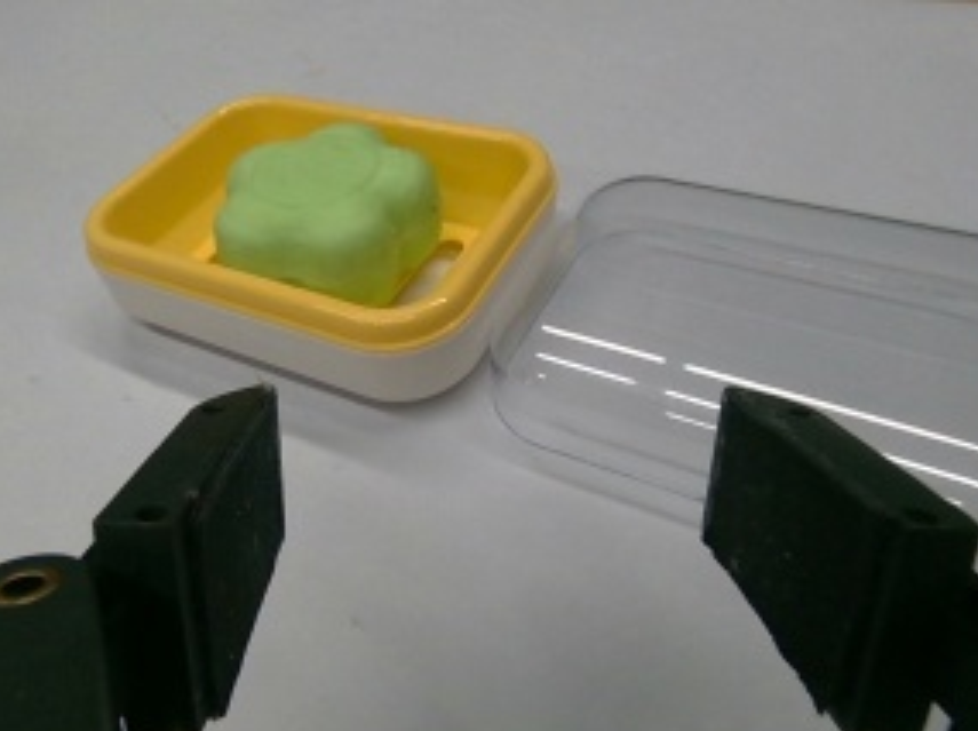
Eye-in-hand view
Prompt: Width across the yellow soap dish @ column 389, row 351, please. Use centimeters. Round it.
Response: 14

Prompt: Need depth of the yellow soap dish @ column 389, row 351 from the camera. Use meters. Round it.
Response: 0.18

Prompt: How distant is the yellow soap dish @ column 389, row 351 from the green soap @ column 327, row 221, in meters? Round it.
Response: 0.04

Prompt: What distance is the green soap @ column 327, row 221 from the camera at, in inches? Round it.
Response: 8

